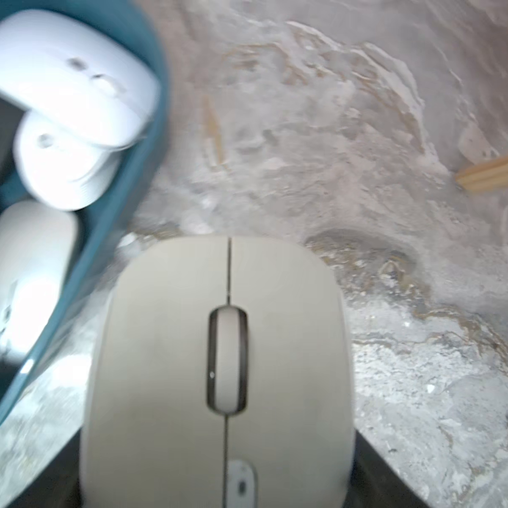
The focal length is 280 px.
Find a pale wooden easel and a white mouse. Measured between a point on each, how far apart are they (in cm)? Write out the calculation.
Pale wooden easel: at (499, 173), depth ≈ 17.7 cm
White mouse: at (42, 59), depth ≈ 15.4 cm
Gap across the image ≈ 27.6 cm
Depth gap = 17.7 − 15.4 = 2.3 cm
Straight-line distance = √(gap across the image² + depth gap²) = √(27.6² + 2.3²) = 27.7 cm
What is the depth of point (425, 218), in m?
0.204
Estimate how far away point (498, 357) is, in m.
0.204
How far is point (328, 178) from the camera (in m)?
0.205
